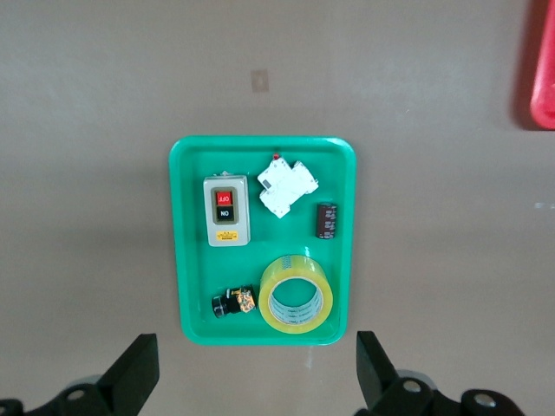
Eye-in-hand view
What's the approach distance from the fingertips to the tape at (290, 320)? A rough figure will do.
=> ~14 in.
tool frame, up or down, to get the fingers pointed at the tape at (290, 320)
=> Down.
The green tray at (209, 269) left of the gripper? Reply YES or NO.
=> YES.
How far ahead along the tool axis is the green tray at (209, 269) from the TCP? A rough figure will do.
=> ~15 in.
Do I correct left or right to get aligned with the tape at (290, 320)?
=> Right.
